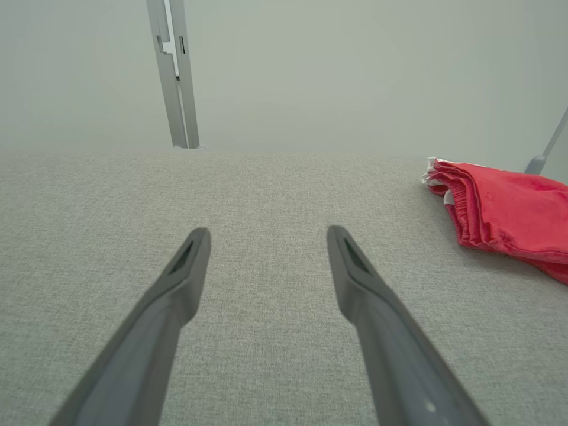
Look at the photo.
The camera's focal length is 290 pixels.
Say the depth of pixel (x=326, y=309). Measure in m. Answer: Judging by eye, pixel (x=326, y=309) is 0.214 meters from the camera.
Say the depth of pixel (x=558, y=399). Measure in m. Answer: Judging by eye, pixel (x=558, y=399) is 0.179 meters from the camera.
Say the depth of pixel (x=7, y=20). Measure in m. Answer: Judging by eye, pixel (x=7, y=20) is 0.597 meters from the camera.
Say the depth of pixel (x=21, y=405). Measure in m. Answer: Judging by eye, pixel (x=21, y=405) is 0.150 meters from the camera.
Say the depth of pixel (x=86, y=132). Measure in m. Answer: Judging by eye, pixel (x=86, y=132) is 0.757 meters from the camera.
